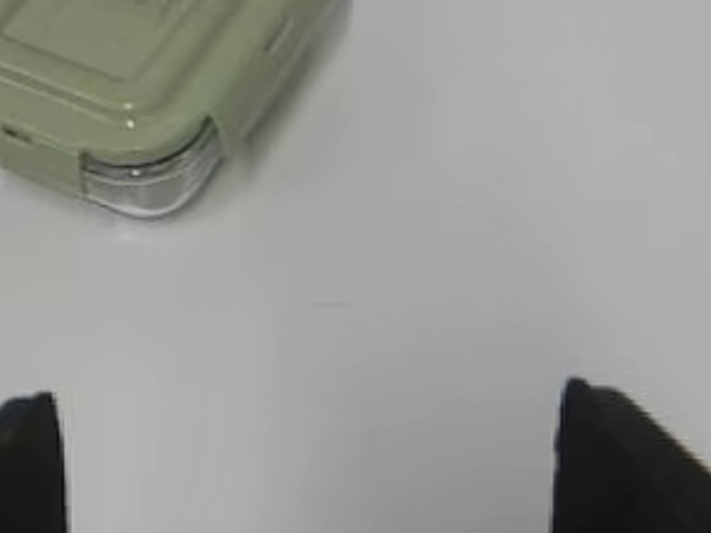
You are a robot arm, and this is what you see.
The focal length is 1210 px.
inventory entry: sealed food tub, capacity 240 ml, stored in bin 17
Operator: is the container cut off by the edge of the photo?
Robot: yes, part of it is out of the frame.
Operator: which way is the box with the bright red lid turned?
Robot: the lid on the box is actually a muted green, not bright red, and the box sits at an angle with a corner toward the camera.
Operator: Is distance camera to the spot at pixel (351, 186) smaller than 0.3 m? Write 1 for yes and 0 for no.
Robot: 0
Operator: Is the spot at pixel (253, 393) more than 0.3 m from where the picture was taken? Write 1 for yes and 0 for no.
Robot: 1
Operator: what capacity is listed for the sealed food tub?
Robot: 240 ml
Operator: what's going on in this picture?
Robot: a clear container with a muted green lid sits at the top left of a plain pale surface, with dark gripper fingers poking in at the bottom corners.
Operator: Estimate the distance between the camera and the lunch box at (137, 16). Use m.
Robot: about 0.394 m
